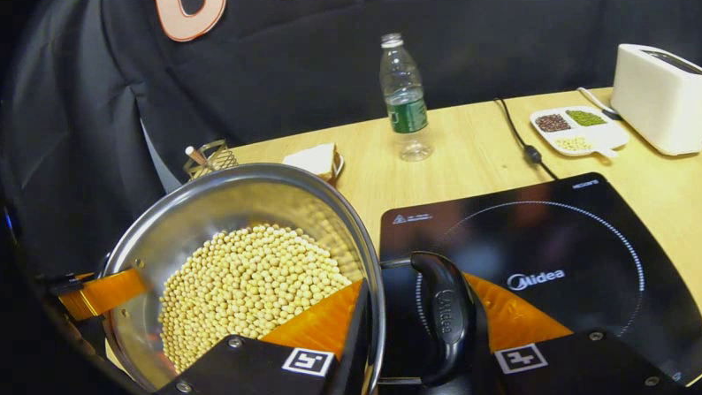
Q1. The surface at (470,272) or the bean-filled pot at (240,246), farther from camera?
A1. The bean-filled pot at (240,246)

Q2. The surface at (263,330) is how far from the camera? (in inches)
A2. Roughly 7.8 inches

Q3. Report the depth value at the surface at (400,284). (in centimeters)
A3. Roughly 23.5 centimeters

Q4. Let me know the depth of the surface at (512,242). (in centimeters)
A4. Roughly 22.5 centimeters

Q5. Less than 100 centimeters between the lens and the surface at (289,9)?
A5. Yes

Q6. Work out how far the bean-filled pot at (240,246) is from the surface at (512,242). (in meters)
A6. Roughly 0.257 meters

